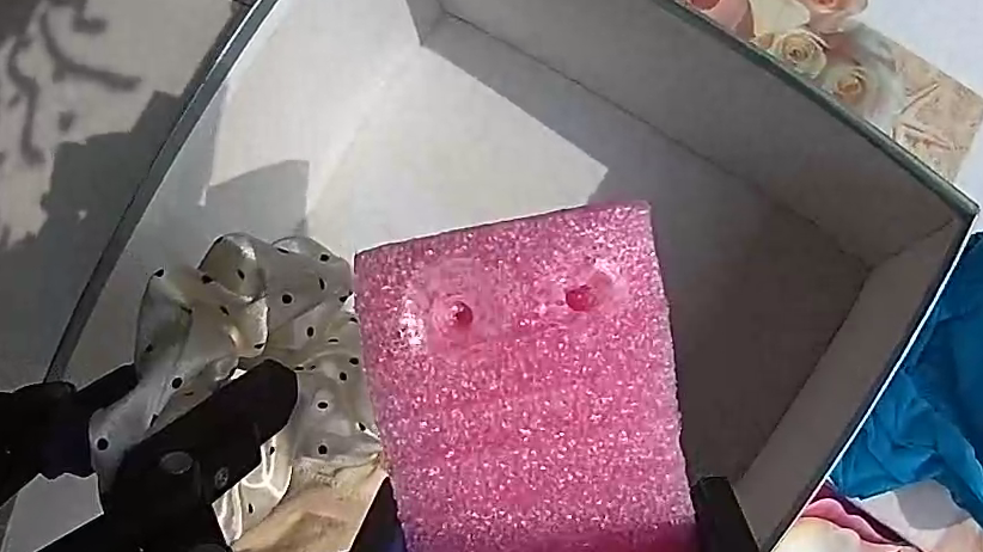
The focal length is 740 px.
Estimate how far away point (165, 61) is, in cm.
99.1
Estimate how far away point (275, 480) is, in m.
0.180
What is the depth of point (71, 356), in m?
0.204
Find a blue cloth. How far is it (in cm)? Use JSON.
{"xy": [945, 421], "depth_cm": 20.2}
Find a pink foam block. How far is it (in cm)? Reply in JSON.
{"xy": [520, 361], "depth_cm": 10.3}
